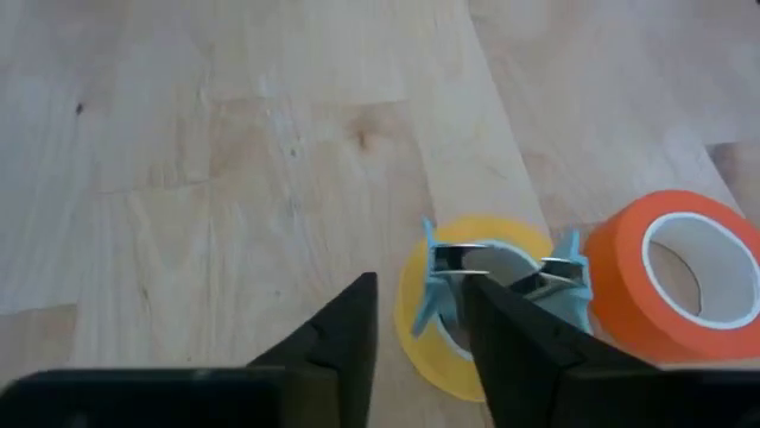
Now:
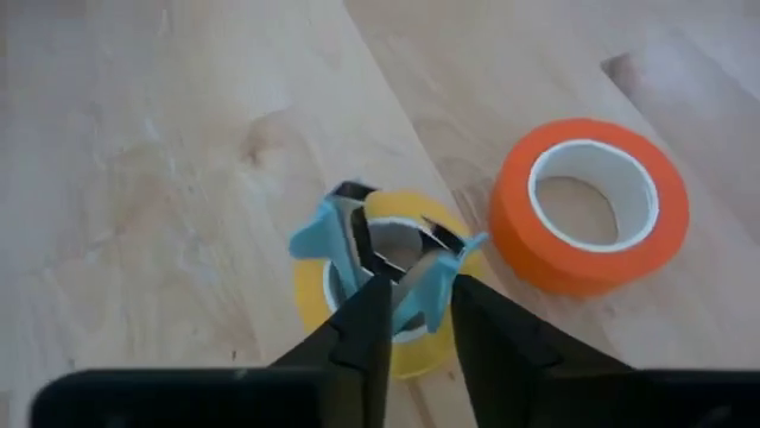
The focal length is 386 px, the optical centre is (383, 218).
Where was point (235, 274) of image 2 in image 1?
[325, 249]
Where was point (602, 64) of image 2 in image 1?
[707, 147]
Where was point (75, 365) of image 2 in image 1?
[147, 297]
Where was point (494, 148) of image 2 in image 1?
[595, 197]
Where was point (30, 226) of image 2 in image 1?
[124, 145]
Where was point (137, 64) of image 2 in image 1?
[258, 17]
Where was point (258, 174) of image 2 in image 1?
[363, 157]
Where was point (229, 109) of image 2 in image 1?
[344, 87]
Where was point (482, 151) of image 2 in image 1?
[583, 197]
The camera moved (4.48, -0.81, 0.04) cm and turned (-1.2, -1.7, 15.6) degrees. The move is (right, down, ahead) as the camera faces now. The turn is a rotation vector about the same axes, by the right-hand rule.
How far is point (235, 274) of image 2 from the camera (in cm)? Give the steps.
Same point in image 1: (325, 249)
Lens distortion: small
Corrected for the turn = (325, 249) rotated by (1.2, 1.7, -15.6) degrees = (346, 254)
Disparity in x = 346 − 235 = 111 px
Pixels from centre = 346 − 383 = -37 px
Depth = (focal length × move right − pixels from centre × move ahead) ÷ disparity = (386 × 4.48 − (-37) × 0.04) ÷ 111 = (1729.28 − (-1.48)) ÷ 111 = 1730.76 ÷ 111 = 15.6 cm
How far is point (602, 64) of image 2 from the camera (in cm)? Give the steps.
Same point in image 1: (707, 147)
Lens distortion: small
Corrected for the turn = (707, 147) rotated by (1.2, 1.7, -15.6) degrees = (696, 48)
Disparity in x = 696 − 602 = 94 px
Pixels from centre = 696 − 383 = 313 px
Depth = (focal length × move right − pixels from centre × move ahead) ÷ disparity = (386 × 4.48 − 313 × 0.04) ÷ 94 = (1729.28 − 12.52) ÷ 94 = 1716.76 ÷ 94 = 18.3 cm
